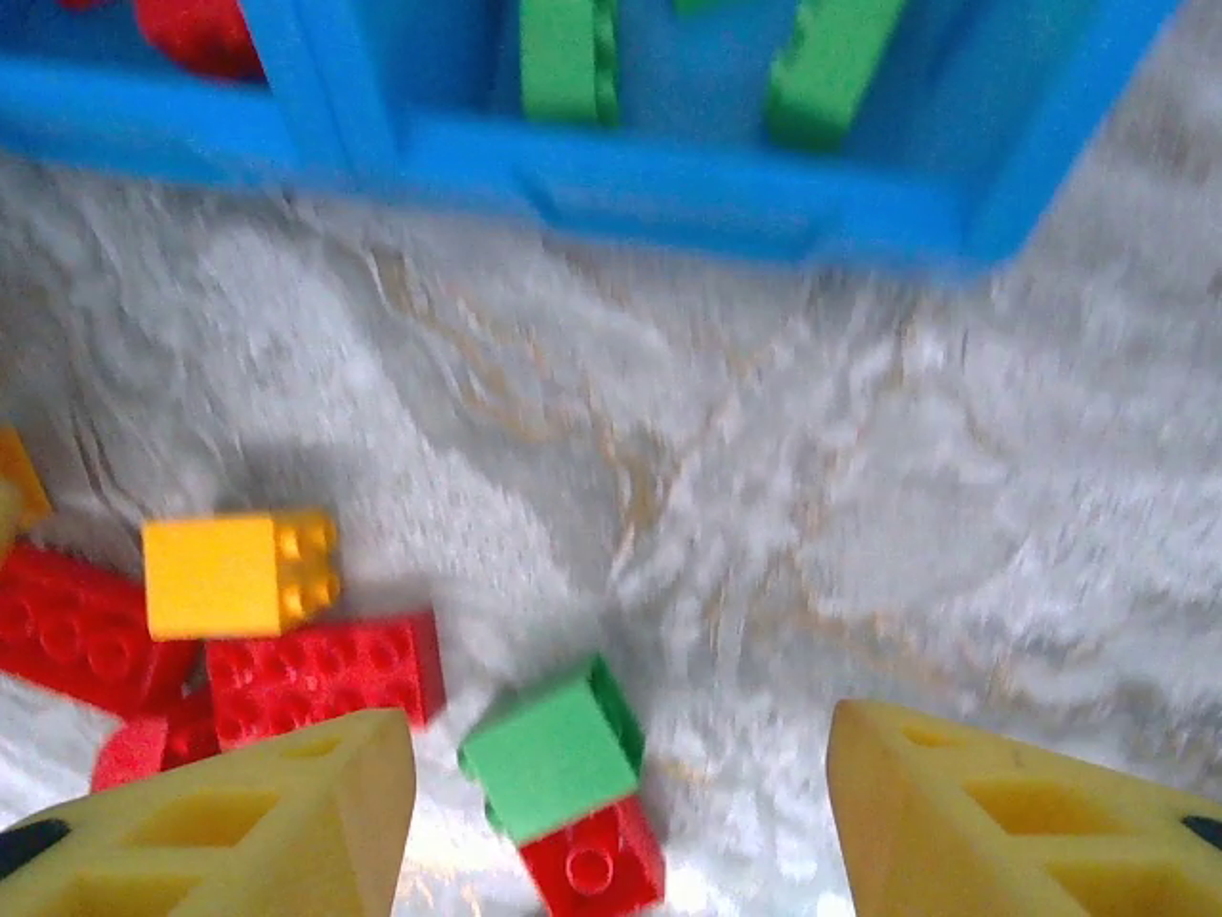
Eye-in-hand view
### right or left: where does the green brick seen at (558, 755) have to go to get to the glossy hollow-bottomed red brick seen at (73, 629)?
left

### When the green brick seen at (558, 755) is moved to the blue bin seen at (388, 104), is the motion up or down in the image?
up

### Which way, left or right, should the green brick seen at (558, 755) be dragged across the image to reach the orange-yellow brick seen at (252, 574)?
left

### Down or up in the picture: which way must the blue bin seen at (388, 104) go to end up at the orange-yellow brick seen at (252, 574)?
down

